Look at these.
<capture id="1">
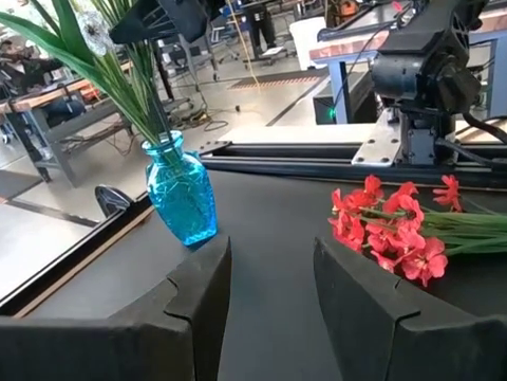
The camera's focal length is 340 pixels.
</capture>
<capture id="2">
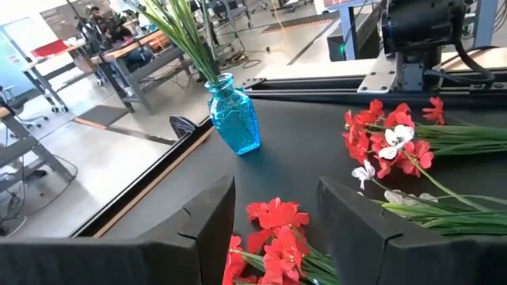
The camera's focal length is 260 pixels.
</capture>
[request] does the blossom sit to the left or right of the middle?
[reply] right
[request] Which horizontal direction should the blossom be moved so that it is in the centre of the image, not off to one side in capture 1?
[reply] right
